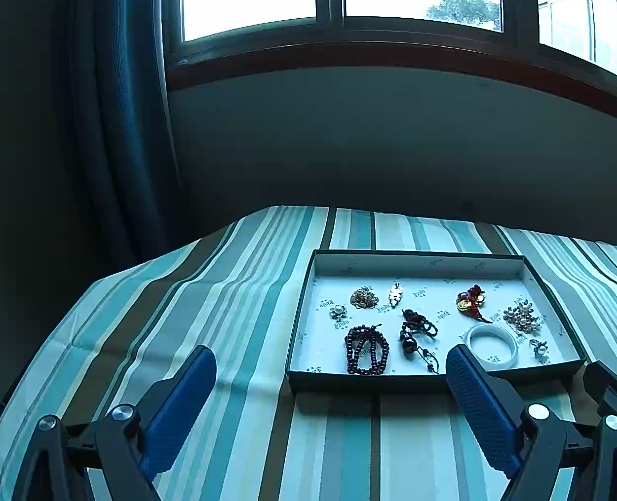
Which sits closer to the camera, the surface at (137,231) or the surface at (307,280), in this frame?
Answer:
Comparing how far the surface at (137,231) and the surface at (307,280) are from the camera, the nearer is the surface at (307,280).
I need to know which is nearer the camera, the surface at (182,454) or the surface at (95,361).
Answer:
The surface at (182,454) and the surface at (95,361) differ in depth, and the closer of them is the surface at (182,454).
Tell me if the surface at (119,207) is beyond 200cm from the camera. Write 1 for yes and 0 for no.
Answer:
0
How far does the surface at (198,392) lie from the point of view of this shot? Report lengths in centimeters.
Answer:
The distance from the camera to the surface at (198,392) is 9.7cm.
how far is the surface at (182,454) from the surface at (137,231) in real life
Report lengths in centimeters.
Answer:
The real-world distance between the surface at (137,231) and the surface at (182,454) is approximately 71.3cm.
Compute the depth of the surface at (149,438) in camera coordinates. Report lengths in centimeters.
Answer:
The surface at (149,438) lies at roughly 6.2cm from the camera.
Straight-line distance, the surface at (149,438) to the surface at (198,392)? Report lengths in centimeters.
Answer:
In the real scene, the surface at (149,438) and the surface at (198,392) are separated by 3.5cm, point to point.
